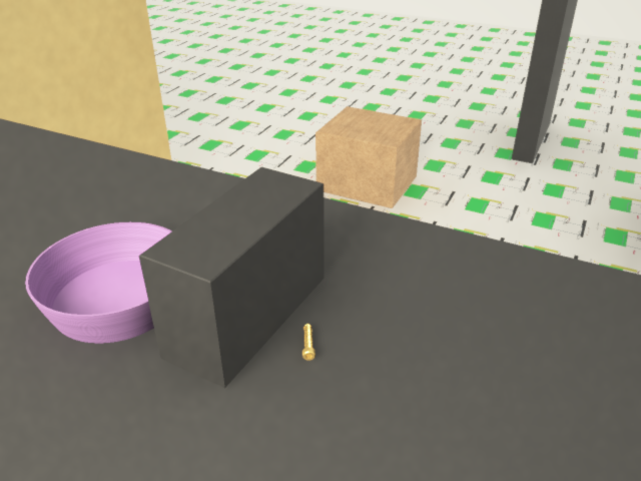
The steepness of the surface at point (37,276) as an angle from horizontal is 76°.
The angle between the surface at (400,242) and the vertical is 90°.
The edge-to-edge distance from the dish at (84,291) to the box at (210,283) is 0.6 in.
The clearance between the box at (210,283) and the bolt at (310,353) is 0.7 in.
